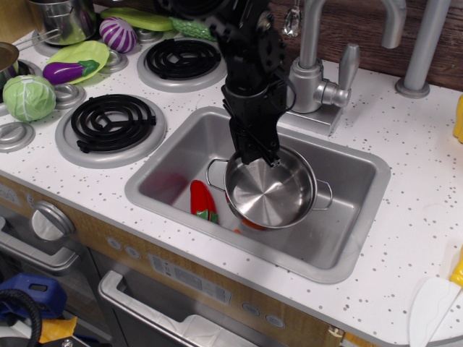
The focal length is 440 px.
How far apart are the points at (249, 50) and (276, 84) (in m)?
0.047
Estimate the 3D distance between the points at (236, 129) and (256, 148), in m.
0.029
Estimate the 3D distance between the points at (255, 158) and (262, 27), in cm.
17.0
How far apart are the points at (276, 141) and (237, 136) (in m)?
0.062
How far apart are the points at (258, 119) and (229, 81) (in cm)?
5.1
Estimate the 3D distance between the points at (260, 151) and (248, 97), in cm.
6.8
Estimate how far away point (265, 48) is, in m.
0.349
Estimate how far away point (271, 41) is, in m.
0.356
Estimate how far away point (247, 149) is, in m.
0.441
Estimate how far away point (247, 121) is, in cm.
41.7
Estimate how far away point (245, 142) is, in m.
0.434
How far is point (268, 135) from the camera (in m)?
0.415
